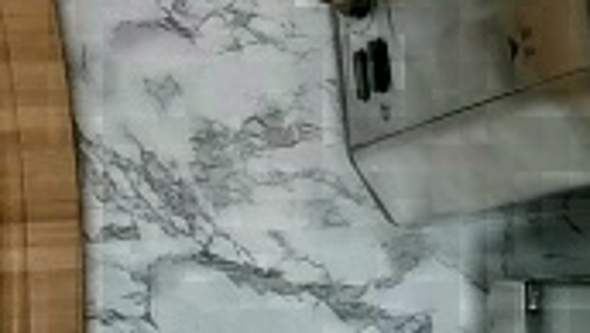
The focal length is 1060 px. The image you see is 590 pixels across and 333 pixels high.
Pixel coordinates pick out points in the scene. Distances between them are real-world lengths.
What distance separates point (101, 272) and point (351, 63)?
0.107 m

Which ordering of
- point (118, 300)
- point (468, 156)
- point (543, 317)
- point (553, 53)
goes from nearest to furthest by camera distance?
1. point (553, 53)
2. point (468, 156)
3. point (543, 317)
4. point (118, 300)

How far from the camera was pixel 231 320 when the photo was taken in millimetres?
358

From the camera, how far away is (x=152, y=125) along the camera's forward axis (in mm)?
358

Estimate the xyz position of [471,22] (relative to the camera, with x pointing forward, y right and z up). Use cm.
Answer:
(25.7, 4.3, 3.5)

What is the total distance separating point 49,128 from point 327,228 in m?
0.102

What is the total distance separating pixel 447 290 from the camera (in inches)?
14.91

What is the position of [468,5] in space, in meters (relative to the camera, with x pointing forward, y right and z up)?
(0.257, 0.042, 0.039)

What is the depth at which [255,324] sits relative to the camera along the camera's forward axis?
1.182 ft

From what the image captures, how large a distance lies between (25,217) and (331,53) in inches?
4.82

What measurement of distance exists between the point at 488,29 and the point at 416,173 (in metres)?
0.068

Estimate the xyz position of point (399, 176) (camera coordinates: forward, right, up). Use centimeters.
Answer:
(31.9, 3.1, -0.3)

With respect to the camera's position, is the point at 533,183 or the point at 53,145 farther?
the point at 53,145

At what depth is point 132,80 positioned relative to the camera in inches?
14.10

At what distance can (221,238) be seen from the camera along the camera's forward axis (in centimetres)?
36.1

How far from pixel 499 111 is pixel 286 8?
0.459 ft

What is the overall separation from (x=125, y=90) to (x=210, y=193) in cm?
4.6

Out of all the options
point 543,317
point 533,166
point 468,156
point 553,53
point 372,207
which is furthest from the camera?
point 372,207

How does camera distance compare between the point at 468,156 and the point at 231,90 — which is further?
the point at 231,90

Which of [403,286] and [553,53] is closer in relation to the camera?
[553,53]

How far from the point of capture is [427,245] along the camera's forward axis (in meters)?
0.378

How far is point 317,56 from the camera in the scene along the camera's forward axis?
376 mm

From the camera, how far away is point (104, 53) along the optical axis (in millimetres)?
356
